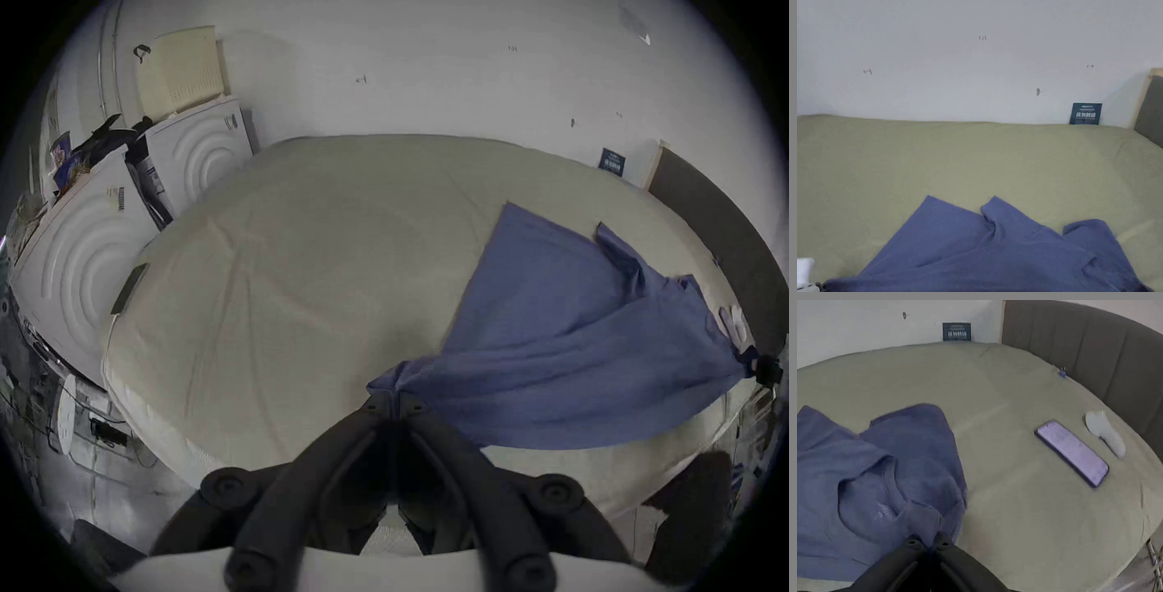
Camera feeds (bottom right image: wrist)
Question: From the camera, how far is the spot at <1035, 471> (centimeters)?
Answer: The depth is 27.5 cm.

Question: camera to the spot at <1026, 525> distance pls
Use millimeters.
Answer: Close to 208 mm.

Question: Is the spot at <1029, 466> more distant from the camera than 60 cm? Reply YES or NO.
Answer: NO

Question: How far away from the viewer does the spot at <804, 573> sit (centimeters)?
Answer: 9.5 cm from the camera.

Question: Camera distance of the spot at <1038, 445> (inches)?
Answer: Approximately 12.7 in.

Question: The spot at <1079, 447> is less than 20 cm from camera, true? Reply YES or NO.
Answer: NO

